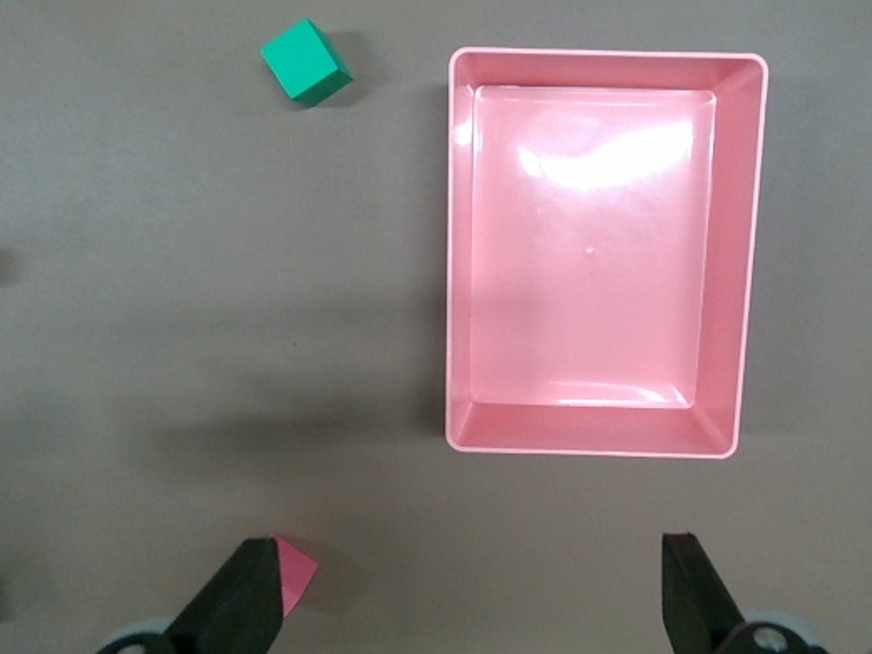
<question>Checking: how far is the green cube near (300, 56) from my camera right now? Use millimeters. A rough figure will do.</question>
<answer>540</answer>
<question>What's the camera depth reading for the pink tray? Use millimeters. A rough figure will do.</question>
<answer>594</answer>
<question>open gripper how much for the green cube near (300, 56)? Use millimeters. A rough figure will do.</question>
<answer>53</answer>
